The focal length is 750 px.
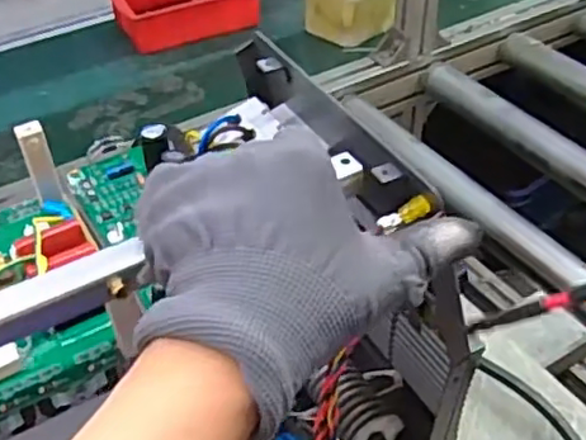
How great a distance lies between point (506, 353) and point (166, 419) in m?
0.46

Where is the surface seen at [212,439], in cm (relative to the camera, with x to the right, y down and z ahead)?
(-2.6, 7.0, 24.1)

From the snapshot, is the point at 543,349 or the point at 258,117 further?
the point at 543,349

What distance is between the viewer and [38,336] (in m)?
0.35

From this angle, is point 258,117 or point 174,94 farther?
point 174,94

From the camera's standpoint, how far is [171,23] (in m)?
1.03

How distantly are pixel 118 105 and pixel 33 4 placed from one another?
0.37m

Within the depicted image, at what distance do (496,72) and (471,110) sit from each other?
6.10 inches

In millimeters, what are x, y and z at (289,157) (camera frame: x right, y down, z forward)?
(-1, -25, 301)

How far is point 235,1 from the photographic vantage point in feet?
3.47

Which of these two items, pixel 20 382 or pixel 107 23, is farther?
pixel 107 23

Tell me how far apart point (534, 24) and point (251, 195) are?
969 mm

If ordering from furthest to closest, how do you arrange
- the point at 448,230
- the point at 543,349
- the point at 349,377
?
the point at 543,349, the point at 349,377, the point at 448,230

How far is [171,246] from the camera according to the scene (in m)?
0.29

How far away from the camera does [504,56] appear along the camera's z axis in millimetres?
1105

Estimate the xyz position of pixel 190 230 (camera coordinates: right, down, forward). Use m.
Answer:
(-0.038, 0.004, 0.283)

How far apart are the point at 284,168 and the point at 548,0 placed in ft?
3.21

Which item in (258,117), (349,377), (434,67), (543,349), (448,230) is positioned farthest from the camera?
(434,67)

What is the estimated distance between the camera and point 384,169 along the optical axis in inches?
14.00

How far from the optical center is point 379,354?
527mm

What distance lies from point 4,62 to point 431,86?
1.914ft

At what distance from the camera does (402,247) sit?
31.2 centimetres

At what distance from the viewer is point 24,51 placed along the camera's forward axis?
104.1 cm
